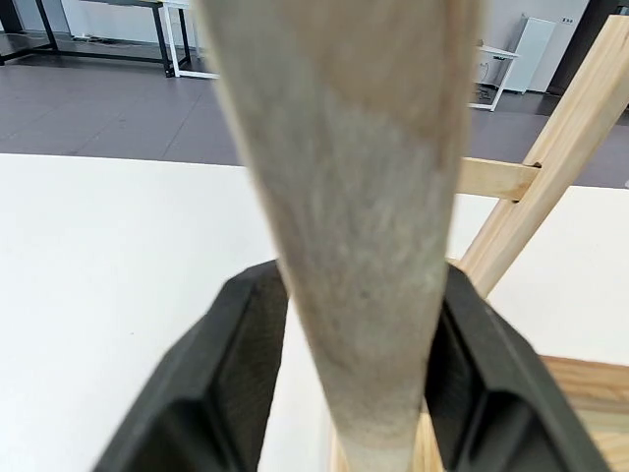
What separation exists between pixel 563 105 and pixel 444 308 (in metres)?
0.185

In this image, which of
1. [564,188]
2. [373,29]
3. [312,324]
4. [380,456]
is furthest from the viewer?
[564,188]

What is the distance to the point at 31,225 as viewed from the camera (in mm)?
312

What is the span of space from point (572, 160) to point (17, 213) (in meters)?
0.502

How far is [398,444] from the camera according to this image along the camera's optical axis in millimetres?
86

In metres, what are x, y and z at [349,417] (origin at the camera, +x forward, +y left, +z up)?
(0.079, -0.005, -0.044)

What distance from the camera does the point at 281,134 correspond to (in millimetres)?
44

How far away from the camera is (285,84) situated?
0.040 m

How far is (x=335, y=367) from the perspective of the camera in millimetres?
68

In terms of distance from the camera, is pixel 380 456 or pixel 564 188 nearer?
pixel 380 456

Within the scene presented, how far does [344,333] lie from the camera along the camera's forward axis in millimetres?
62

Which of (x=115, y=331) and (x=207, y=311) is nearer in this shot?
(x=207, y=311)

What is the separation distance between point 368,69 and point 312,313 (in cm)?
4.4

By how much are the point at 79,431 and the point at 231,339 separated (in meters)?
0.212

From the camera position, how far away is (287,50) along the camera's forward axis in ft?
0.127

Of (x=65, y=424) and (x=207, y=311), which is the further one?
(x=65, y=424)

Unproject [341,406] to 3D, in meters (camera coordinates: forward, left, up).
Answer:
(0.076, -0.003, -0.040)

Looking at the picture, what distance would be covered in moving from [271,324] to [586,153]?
0.190 meters

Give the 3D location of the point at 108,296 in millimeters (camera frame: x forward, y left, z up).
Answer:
(262, 195, -40)

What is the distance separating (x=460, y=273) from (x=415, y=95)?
45 mm

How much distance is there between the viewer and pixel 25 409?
18.9 cm

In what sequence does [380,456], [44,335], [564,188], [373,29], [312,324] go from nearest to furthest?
1. [373,29]
2. [312,324]
3. [380,456]
4. [564,188]
5. [44,335]

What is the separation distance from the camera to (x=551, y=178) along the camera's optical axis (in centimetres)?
17.0
